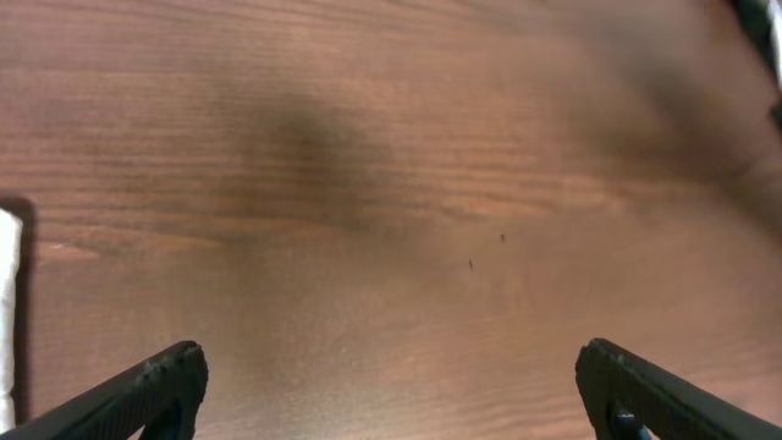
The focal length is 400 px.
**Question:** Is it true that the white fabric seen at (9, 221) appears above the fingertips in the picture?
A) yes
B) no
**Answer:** A

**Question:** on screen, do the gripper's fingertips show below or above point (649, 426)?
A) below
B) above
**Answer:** B

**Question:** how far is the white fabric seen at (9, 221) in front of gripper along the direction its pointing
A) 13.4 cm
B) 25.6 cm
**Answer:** A

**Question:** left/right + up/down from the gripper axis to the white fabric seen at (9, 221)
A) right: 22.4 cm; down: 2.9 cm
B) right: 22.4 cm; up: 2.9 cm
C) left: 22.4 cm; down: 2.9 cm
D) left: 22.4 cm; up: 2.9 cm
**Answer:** C

